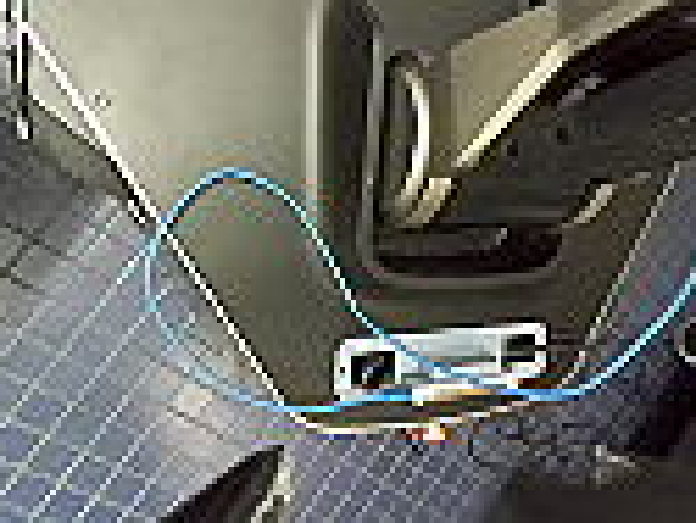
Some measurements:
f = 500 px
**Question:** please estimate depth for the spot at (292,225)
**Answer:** 38.9 cm

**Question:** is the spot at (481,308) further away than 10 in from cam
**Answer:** yes

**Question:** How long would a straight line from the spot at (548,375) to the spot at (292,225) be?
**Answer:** 30.5 cm

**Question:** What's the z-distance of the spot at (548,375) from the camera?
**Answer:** 49.9 cm

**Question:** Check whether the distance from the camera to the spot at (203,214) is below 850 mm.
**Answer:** yes

